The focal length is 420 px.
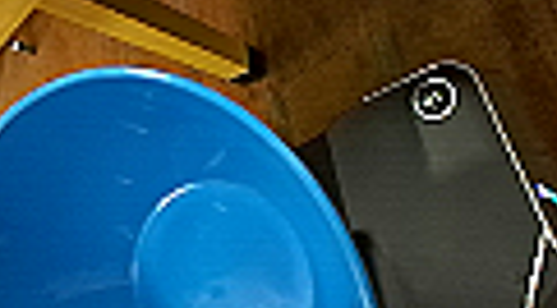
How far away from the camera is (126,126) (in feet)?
0.524

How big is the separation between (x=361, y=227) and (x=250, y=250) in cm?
42.2

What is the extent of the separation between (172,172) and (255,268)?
53 mm

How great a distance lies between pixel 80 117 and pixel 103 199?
0.043 metres

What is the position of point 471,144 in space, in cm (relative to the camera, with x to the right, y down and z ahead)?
(23.3, -1.1, 49.3)

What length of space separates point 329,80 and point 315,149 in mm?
335

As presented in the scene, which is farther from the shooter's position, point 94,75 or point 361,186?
point 361,186

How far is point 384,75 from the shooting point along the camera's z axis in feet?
2.956

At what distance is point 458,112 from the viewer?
20.14 inches

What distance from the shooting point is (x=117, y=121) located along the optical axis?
158 millimetres

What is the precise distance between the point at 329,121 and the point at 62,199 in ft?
2.744

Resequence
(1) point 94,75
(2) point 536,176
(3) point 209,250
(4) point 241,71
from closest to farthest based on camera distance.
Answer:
(1) point 94,75 → (3) point 209,250 → (2) point 536,176 → (4) point 241,71

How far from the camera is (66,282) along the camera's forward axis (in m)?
0.178

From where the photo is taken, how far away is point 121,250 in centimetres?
19.1

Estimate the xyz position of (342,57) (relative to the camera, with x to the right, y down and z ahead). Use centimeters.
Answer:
(15.2, -22.7, 97.3)

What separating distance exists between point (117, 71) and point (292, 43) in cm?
97.9

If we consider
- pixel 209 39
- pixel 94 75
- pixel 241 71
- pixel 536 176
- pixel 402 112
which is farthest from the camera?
pixel 241 71

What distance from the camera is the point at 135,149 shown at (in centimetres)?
16.9

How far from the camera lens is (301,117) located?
3.389 ft

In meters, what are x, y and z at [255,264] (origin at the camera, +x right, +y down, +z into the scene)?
(-0.009, 0.045, 0.170)

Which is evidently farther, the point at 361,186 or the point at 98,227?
the point at 361,186

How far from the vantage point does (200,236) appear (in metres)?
0.183

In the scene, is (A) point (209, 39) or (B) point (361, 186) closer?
(B) point (361, 186)
